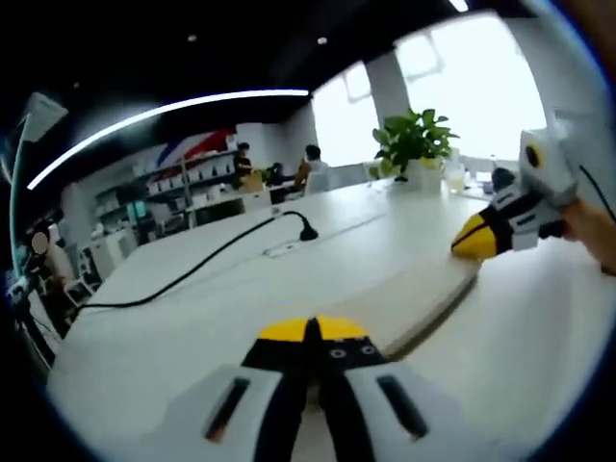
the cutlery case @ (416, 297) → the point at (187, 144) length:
208 inches
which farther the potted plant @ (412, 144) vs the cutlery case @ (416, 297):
the potted plant
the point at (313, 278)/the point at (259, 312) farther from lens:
the point at (313, 278)
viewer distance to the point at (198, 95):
104 inches
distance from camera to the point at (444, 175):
26 inches
